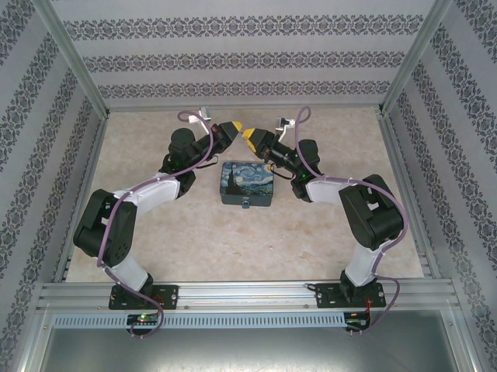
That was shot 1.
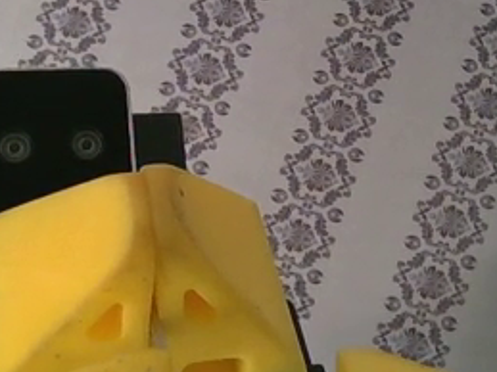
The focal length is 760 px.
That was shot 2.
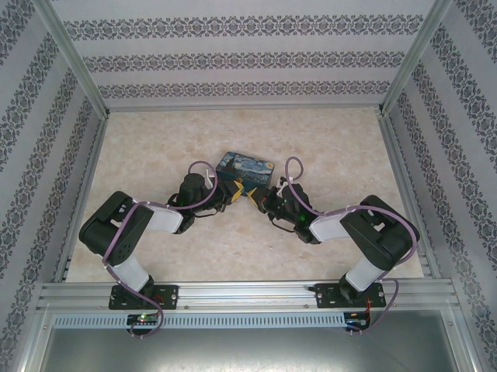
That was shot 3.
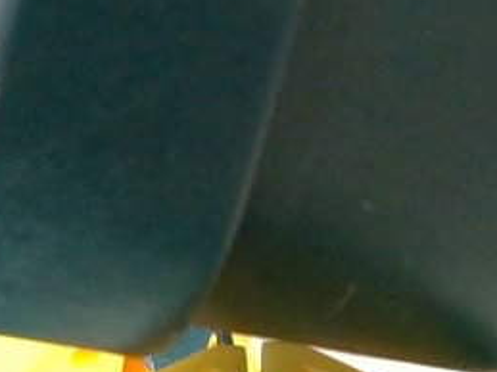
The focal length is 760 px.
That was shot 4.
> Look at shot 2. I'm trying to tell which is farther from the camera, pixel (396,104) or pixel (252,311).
pixel (396,104)
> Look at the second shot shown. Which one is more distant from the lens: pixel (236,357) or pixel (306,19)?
pixel (306,19)
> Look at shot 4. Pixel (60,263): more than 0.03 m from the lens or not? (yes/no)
yes
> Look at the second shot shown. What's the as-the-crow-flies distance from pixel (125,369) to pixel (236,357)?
0.033 m
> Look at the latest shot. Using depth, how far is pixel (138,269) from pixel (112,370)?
0.069 m
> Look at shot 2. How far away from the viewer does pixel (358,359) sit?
0.088 m
